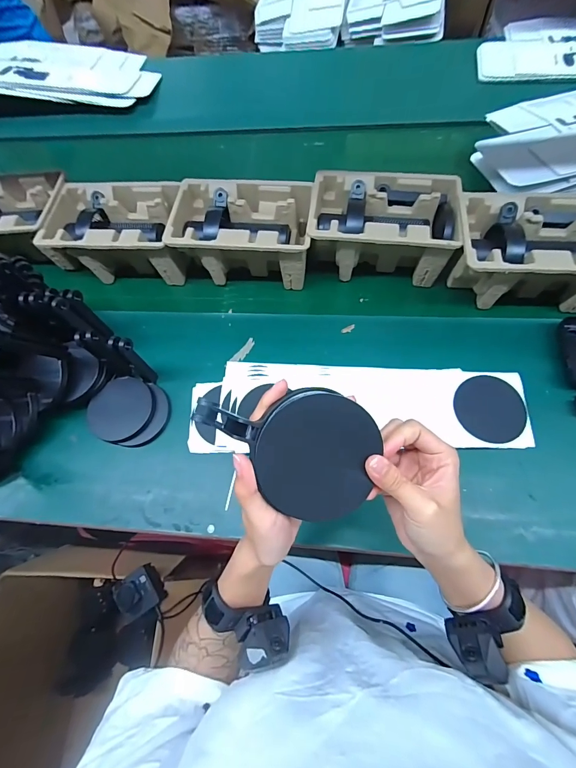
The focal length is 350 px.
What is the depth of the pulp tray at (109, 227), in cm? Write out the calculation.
Edge pixels: (44, 255), (183, 255)
True size ≈ 24.6 cm
Size in pixels = 183 - 44 = 139 px
Depth = focal length × true size / size in pixels = 350 × 24.6 / 139 = 61.9 cm
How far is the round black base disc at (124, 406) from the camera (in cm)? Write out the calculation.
Edge pixels: (87, 409), (153, 409)
True size ≈ 9.8 cm
Size in pixels = 153 - 87 = 66 px
Depth = focal length × true size / size in pixels = 350 × 9.8 / 66 = 52.0 cm
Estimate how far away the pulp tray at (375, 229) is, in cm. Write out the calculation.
Edge pixels: (307, 229), (461, 229)
True size ≈ 25.2 cm
Size in pixels = 461 - 307 = 154 px
Depth = focal length × true size / size in pixels = 350 × 25.2 / 154 = 57.3 cm
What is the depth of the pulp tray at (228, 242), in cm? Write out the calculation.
Edge pixels: (163, 238), (310, 239)
True size ≈ 25.2 cm
Size in pixels = √((310 - 163)² + (239 - 238)²) = 147 px
Depth = focal length × true size / size in pixels = 350 × 25.2 / 147 = 60.0 cm
